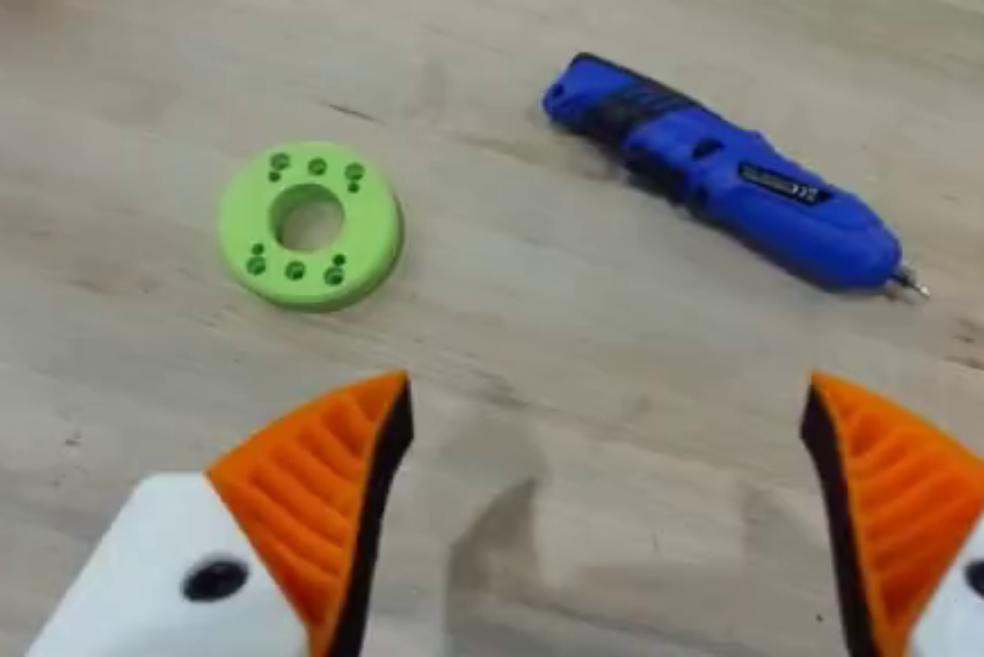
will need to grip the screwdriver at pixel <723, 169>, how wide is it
0.054 m
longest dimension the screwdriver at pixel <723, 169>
0.233 m
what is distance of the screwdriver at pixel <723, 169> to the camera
0.435 m
